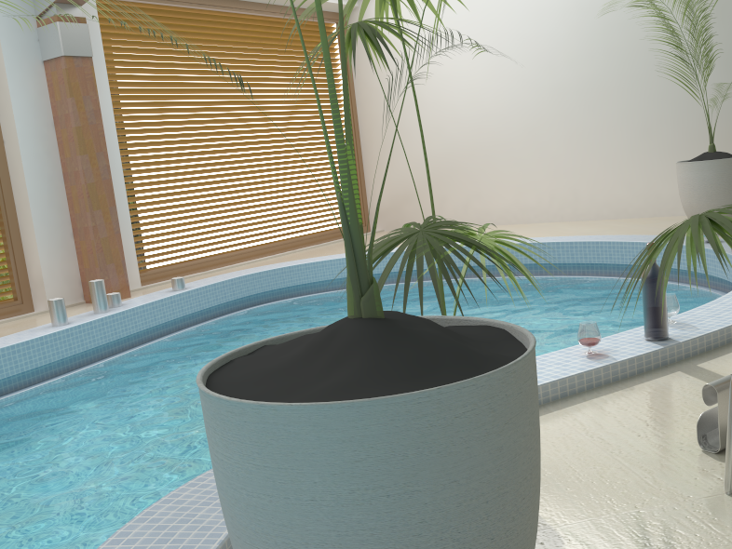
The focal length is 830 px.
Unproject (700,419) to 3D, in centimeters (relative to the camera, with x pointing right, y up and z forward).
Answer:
(106, -46, 259)

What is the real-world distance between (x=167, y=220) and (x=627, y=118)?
5.30 m

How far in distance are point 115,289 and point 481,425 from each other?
672 cm

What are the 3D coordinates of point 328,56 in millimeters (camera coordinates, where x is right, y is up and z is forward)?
(-67, 389, 1483)

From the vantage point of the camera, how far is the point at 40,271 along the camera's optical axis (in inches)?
289

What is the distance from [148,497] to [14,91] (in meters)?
4.97

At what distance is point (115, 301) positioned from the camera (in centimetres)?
663

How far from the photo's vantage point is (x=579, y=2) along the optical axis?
375 inches

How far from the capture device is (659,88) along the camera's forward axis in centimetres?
917

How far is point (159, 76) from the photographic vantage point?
903 cm

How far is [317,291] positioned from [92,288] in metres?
2.58

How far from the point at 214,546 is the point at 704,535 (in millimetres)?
1241

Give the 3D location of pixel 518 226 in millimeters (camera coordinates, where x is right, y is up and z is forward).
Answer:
(1874, 589, 10171)

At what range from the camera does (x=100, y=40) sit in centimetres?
787

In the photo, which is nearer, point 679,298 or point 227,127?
point 679,298

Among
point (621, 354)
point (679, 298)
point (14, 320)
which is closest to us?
point (621, 354)

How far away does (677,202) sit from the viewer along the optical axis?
9275mm

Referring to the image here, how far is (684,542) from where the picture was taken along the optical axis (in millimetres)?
2019

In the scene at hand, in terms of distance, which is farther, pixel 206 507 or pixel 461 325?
pixel 206 507

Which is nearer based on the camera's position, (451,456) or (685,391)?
(451,456)

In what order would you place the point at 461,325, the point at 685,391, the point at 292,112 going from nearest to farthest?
the point at 461,325 → the point at 685,391 → the point at 292,112

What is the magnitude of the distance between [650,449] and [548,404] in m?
0.61

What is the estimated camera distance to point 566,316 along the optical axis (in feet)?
19.5
